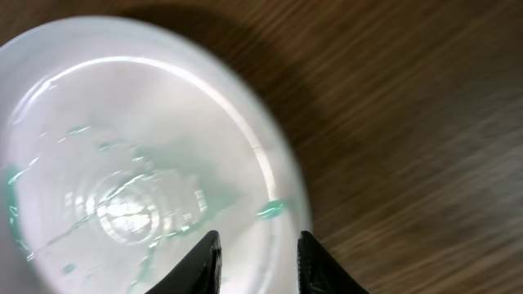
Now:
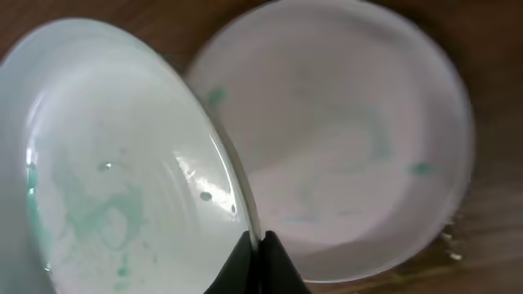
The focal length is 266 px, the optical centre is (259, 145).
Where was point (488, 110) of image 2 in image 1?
[315, 107]
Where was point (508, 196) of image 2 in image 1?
[380, 213]
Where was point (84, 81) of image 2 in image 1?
out of view
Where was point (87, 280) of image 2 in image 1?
out of view
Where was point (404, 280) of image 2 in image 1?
out of view
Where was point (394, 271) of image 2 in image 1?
out of view
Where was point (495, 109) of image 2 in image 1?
[323, 104]
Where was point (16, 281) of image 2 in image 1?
out of view
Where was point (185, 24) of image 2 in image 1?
out of view
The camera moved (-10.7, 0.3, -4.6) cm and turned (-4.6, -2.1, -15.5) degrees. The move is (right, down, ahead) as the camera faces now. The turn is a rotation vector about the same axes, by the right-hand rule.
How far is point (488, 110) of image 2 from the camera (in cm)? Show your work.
Same point in image 1: (315, 107)
Lens distortion: small
With the camera's turn undone = (315, 107) rotated by (4.6, 2.1, 15.5) degrees = (337, 103)
Disparity in x = 337 - 488 = -151 px
Pixels from centre = 337 - 259 = 78 px
Depth = (focal length * move right - pixels from centre * move ahead) / disparity = (266 * (-10.7) - 78 * (-4.6)) / (-151) = (-2846.2 - (-358.8)) / (-151) = -2487.4 / (-151) = 16.5 cm
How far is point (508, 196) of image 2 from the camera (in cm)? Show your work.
Same point in image 1: (380, 213)
Lens distortion: small
With the camera's turn undone = (380, 213) rotated by (4.6, 2.1, 15.5) degrees = (369, 223)
Disparity in x = 369 - 508 = -139 px
Pixels from centre = 369 - 259 = 110 px
Depth = (focal length * move right - pixels from centre * move ahead) / disparity = (266 * (-10.7) - 110 * (-4.6)) / (-139) = (-2846.2 - (-506)) / (-139) = -2340.2 / (-139) = 16.8 cm
